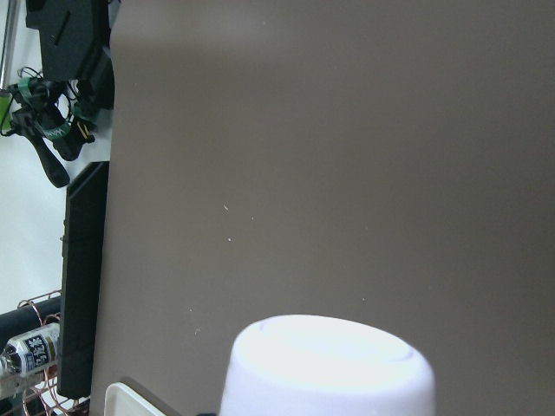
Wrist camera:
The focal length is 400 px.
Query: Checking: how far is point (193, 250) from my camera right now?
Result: Approximately 0.486 meters
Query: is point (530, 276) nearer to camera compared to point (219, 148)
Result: Yes
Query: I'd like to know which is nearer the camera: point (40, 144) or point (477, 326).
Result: Point (477, 326)
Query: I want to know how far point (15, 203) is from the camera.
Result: Approximately 0.890 meters
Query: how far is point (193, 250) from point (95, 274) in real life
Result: Approximately 0.197 meters
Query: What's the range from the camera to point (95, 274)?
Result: Approximately 0.587 meters
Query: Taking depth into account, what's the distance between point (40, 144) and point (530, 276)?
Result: Approximately 0.739 meters
